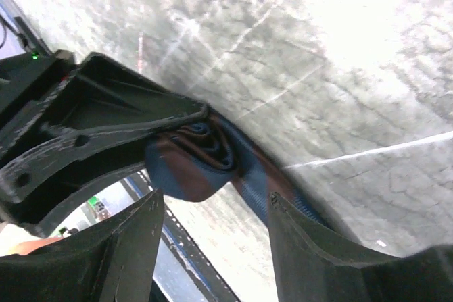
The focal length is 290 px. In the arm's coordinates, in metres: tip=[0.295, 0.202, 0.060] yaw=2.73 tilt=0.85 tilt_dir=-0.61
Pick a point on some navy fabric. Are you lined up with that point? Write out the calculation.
Navy fabric: pixel (203, 155)
Spot straight below the gripper: (277, 155)
Offset right in the picture ≈ -0.033 m
Offset up in the picture ≈ -0.004 m
Picture right, in the arm's axes = (cos(yaw), sin(yaw)) = (cos(2.73), sin(2.73)) = (-0.916, 0.400)
Picture up, in the arm's axes = (-sin(yaw), cos(yaw)) = (-0.400, -0.916)
Move = offset right × picture right + offset up × picture up = -0.033 × (-0.916, 0.400) + (-0.004) × (-0.400, -0.916) = (0.032, -0.010) m
Goal = tip + move = (0.295, 0.202) + (0.032, -0.010) = (0.327, 0.192) m
Length of the move = √(0.032² + (-0.010)²) = 0.034 m
Lined up (within 0.02 m)? 0.034 ≥ 0.02, so no
